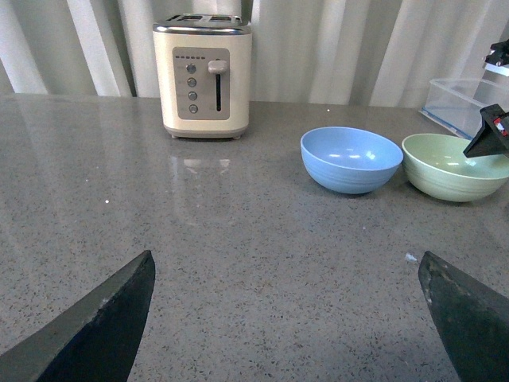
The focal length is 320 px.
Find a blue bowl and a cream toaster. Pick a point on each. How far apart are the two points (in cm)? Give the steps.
Blue bowl: pixel (351, 161), depth ≈ 48.3 cm
Cream toaster: pixel (202, 49), depth ≈ 46.7 cm
Gap across the image ≈ 27.7 cm
Depth gap = 48.3 - 46.7 = 1.6 cm
Distance = √(gap across the image² + depth gap²) = √(27.7² + 1.6²) = 27.7 cm
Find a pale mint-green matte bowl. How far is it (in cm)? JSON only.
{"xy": [451, 179], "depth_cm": 38.1}
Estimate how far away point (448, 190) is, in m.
0.393
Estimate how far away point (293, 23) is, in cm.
68.4
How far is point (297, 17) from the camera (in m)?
0.679
